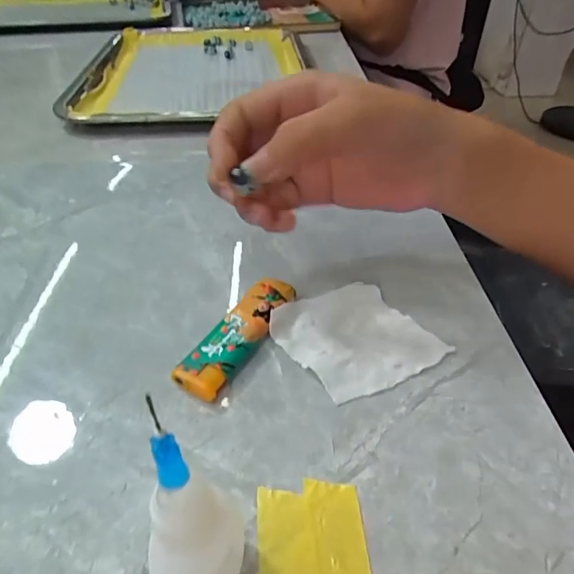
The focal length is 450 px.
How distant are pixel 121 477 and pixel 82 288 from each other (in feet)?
0.399

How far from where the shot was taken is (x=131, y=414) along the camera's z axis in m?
0.194

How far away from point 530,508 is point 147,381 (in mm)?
164

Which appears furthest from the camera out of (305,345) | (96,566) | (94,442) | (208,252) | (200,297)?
(208,252)

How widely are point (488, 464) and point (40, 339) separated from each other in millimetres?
214

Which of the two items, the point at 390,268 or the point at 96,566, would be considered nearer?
the point at 96,566

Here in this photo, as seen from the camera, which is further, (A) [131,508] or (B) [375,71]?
(B) [375,71]

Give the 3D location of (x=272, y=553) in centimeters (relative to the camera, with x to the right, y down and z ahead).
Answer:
(-0.5, 9.0, 15.3)

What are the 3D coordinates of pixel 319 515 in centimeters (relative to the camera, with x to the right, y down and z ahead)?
(1.2, 8.3, 16.3)

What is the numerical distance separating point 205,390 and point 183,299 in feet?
0.228

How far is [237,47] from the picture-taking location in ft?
2.014

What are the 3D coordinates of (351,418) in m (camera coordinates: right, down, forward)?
(0.028, 0.056, 0.193)

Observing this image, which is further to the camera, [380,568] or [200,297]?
[200,297]

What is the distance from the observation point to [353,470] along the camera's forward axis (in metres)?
0.176

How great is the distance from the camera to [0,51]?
682mm

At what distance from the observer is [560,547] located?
0.156 metres

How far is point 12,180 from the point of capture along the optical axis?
34.7 cm

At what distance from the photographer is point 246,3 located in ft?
2.696

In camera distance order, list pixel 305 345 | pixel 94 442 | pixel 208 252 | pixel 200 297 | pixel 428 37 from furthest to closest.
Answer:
pixel 428 37
pixel 208 252
pixel 200 297
pixel 305 345
pixel 94 442

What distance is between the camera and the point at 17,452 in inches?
7.08

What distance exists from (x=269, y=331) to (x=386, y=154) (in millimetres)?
100

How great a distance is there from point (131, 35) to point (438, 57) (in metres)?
0.619

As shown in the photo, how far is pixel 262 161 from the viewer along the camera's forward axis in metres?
0.203
